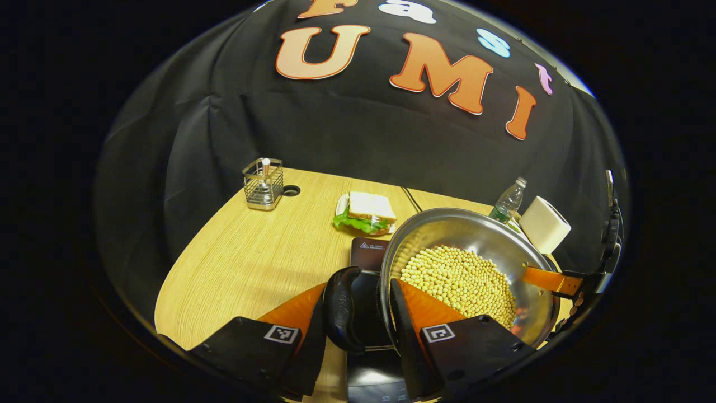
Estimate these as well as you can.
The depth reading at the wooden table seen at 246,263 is 26.7 cm.
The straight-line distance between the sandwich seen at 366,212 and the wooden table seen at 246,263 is 28.1 cm.
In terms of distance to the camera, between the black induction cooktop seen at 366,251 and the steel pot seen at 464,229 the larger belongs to the black induction cooktop.
